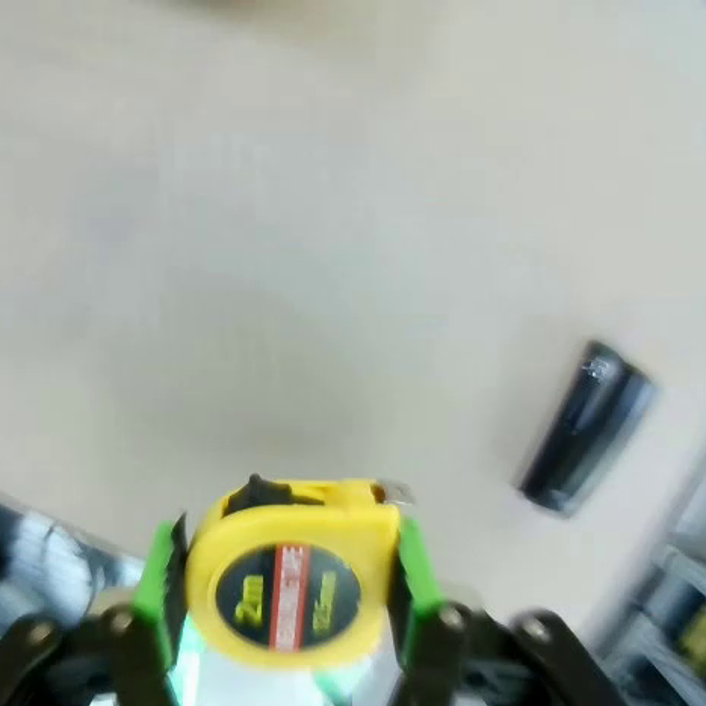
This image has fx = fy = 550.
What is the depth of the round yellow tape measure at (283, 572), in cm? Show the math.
Actual size ≈ 5.3 cm
Endpoints: (186, 570), (389, 575)
Size in the image = √((389 - 186)² + (575 - 570)²) = 203 px
Distance from the camera = focal length × actual size / size in the image = 550 × 5.3 / 203 = 14.4 cm
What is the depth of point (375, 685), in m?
0.575
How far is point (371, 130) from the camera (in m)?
0.290
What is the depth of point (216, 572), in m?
0.135
